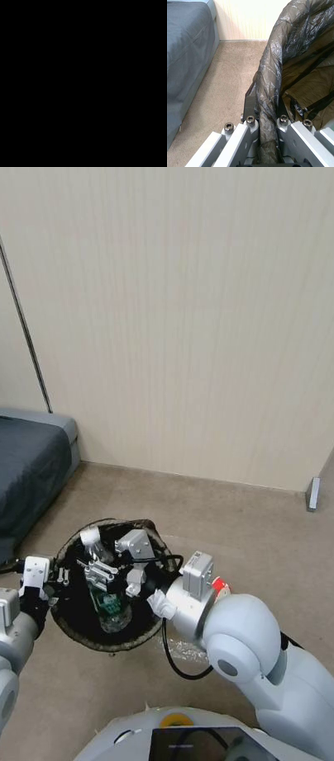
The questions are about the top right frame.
The wall at (246, 18) sits 94 cm from the camera.
A straight line from pixel (223, 27) to the wall at (246, 18) would be 21 cm long.
Pixel (223, 27) sits 101 cm from the camera.
